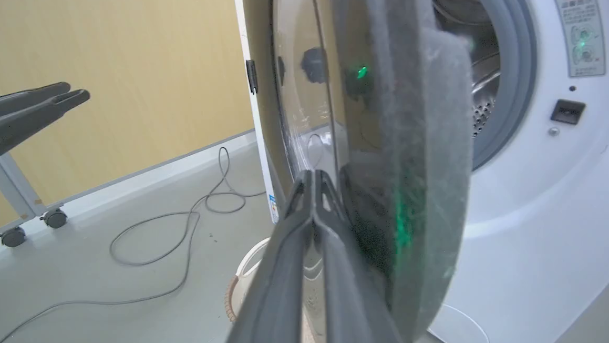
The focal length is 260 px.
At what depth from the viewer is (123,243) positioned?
2.598ft

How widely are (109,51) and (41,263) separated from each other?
2.211 feet

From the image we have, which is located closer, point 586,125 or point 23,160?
point 586,125

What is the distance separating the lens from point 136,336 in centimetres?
55.3

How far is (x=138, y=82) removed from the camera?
873 millimetres

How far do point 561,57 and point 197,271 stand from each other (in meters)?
0.799

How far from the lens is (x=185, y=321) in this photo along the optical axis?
0.578m

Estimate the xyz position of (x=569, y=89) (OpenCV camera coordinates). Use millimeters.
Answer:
(252, -78, 225)

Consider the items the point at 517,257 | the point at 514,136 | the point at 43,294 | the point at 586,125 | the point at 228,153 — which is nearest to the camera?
the point at 586,125

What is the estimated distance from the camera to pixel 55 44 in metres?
0.688

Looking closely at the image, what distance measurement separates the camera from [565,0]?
0.656 ft

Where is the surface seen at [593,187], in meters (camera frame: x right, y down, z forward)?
(0.282, 0.015, 0.231)

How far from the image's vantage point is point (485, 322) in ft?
1.291

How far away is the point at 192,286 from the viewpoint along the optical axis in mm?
654

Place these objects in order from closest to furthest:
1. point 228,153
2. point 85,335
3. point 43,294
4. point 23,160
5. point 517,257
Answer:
point 517,257 < point 85,335 < point 43,294 < point 23,160 < point 228,153

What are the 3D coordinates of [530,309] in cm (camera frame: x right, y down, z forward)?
(30.6, 18.7, 33.1)

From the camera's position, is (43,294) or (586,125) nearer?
(586,125)

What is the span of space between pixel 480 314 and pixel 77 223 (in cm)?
118.1

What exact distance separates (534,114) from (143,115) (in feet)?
3.540

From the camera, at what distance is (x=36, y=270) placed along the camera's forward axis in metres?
0.719

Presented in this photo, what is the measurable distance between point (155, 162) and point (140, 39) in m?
0.455

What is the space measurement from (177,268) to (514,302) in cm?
73.7

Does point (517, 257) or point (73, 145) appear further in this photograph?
point (73, 145)
